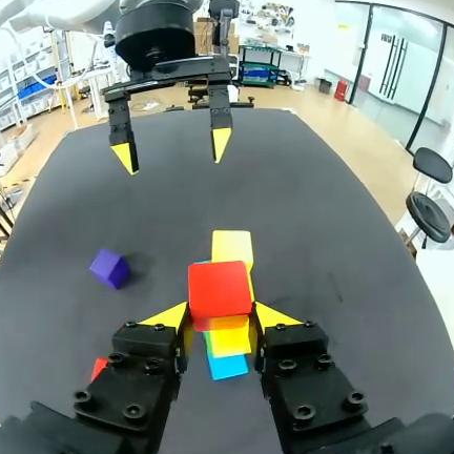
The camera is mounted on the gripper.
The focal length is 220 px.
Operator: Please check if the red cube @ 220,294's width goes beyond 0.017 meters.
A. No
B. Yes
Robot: B.
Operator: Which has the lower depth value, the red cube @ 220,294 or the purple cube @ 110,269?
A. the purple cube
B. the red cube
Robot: B.
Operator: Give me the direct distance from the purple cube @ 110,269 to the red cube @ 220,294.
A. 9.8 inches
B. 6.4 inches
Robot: B.
